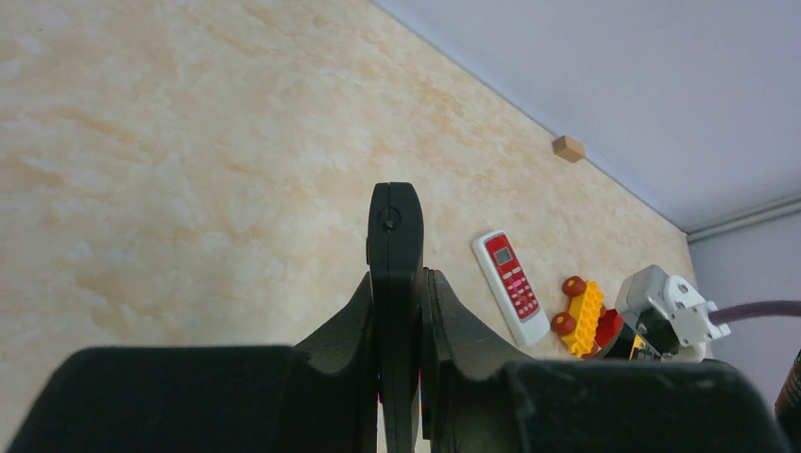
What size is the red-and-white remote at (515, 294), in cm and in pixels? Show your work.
True size ~ 13.2 cm
Endpoints: (487, 234), (537, 341)
Size in the image = sqrt((537 - 487)**2 + (341 - 234)**2) = 118 px
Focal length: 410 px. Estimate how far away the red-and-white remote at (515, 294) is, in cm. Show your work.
Depth = focal length * true size / size in the image = 410 * 13.2 / 118 = 45.9 cm
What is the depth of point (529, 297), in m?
0.473
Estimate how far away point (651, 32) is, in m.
0.537
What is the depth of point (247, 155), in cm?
35.2
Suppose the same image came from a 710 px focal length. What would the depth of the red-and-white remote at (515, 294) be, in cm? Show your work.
Depth = focal length * true size / size in the image = 710 * 13.2 / 118 = 79.4 cm
